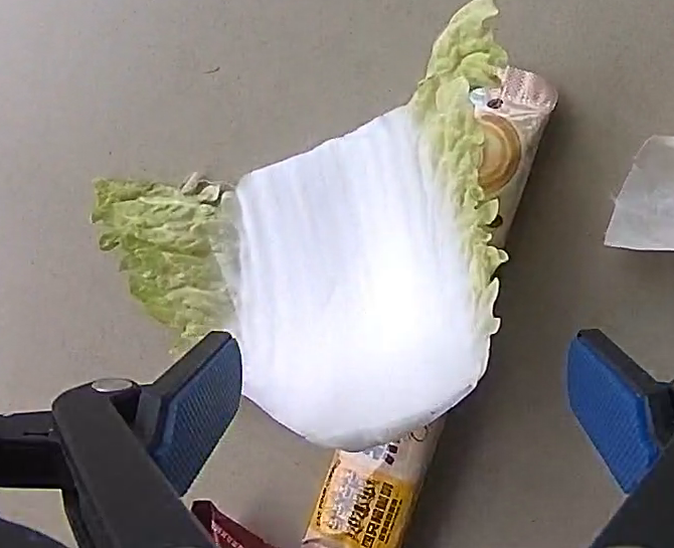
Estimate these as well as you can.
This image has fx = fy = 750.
At what distance from the camera does the snack wrapper @ (374, 513) appear in millimeters? Number only.
192

Point (637, 411) vs point (192, 178): is the first one nearer the camera? (yes/no)
yes

Estimate how far from the lens point (50, 243) is. Use millimeters. Number only.
223

Find the depth of point (111, 300). Use millimeters. Number only.
219

Estimate the distance between the camera and point (100, 455). Use millimeters. Number only.
85

Which is further into the scene, point (259, 494) or point (137, 531)?
point (259, 494)

